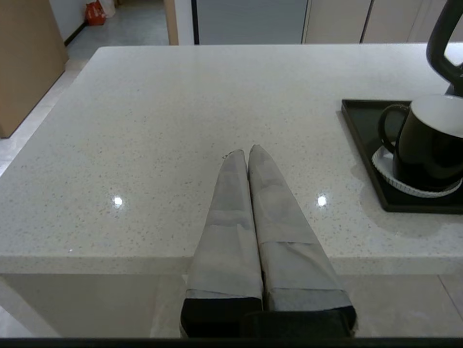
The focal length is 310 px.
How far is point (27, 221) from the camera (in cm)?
36.3
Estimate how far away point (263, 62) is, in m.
0.678
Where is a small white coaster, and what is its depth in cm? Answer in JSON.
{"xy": [383, 156], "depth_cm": 40.8}
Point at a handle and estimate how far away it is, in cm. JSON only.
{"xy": [381, 126], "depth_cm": 40.1}
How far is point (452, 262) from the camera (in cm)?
33.0
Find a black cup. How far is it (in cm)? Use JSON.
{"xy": [450, 127], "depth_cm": 33.3}
